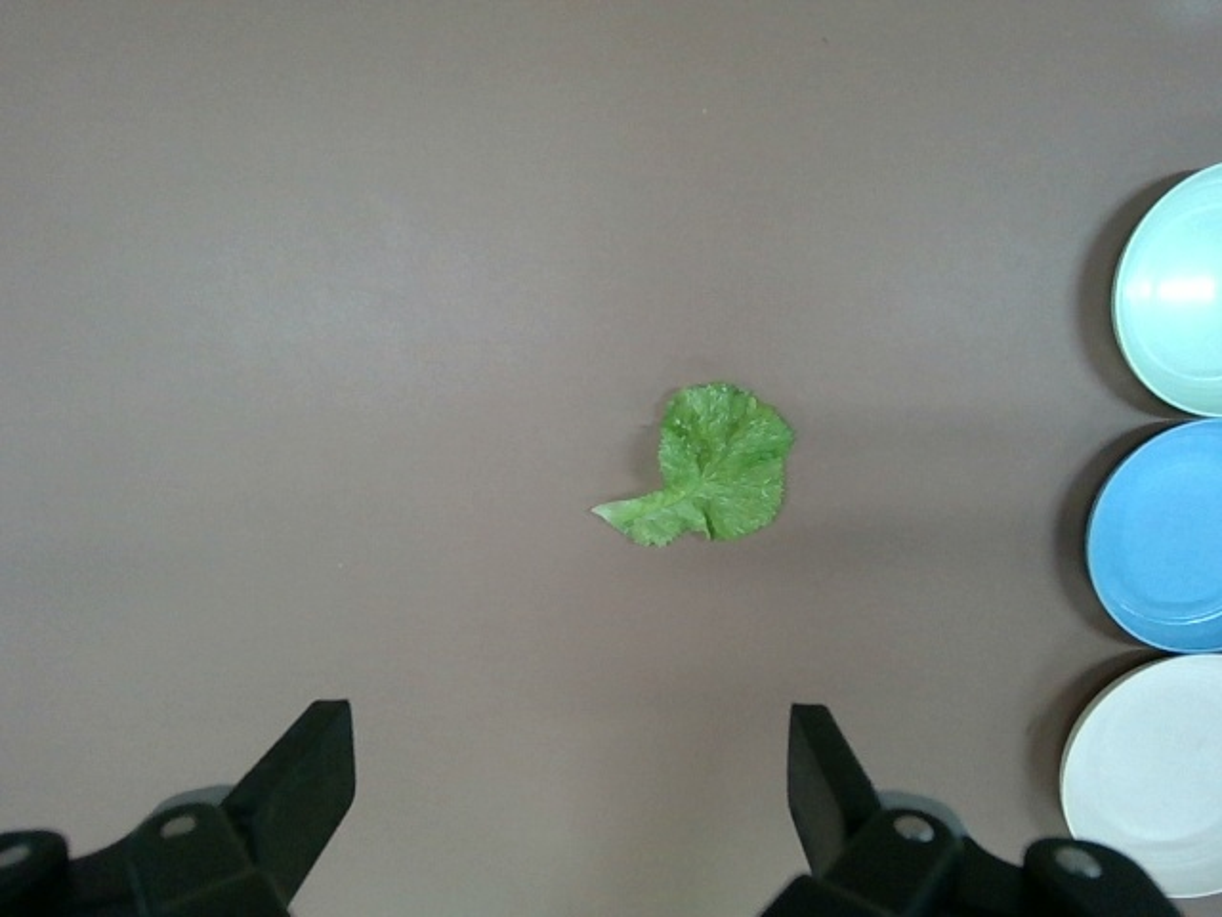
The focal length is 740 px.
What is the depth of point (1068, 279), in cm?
59.5
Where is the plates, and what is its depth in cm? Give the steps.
Location: (1169, 539)
Edge pixels: (1154, 438), (1154, 644)
Span in the image = 644 - 438 = 206 px
Real span ≈ 17.6 cm
Depth = focal length * real span / span in the image = 740 * 17.6 / 206 = 63.2 cm
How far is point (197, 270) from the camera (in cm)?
58.4
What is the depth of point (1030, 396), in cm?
60.8
